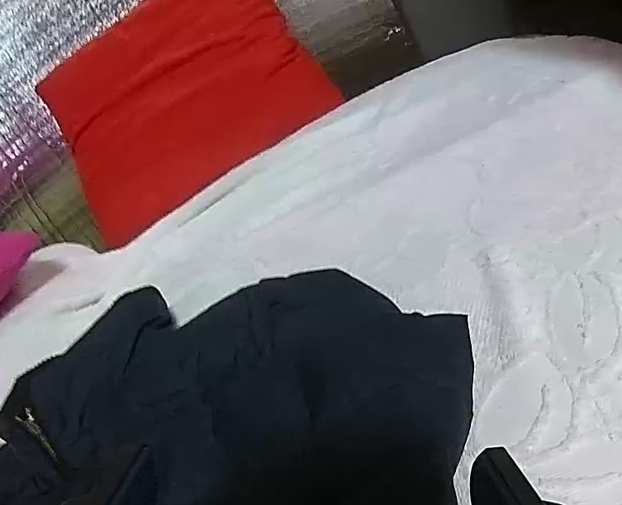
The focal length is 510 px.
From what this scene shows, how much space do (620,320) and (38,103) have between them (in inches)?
35.54

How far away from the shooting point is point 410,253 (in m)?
0.33

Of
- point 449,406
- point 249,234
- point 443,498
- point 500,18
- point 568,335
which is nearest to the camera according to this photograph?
point 443,498

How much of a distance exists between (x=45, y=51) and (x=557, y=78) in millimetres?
774

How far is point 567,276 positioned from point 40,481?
14.79 inches

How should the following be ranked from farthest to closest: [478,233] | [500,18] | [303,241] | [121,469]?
[500,18]
[303,241]
[478,233]
[121,469]

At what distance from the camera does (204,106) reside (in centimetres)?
66.4

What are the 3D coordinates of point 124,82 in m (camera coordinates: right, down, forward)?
(-0.279, -0.262, 0.704)

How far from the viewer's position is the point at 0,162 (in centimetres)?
81.5

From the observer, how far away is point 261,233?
444 millimetres

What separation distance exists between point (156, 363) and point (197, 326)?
3.6 cm

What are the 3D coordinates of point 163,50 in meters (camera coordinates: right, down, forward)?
(-0.217, -0.305, 0.694)

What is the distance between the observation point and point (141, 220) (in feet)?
2.11

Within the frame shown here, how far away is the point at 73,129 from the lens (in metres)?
0.74

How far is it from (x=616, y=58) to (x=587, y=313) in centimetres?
29.6

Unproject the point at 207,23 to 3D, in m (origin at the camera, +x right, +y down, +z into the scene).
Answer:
(-0.150, -0.341, 0.687)

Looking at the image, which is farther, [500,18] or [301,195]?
[500,18]

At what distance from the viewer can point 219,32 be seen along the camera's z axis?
26.87 inches

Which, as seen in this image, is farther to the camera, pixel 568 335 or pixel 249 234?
pixel 249 234

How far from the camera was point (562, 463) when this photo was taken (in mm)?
180

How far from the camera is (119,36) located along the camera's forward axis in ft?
2.35

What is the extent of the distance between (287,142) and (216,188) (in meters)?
0.10
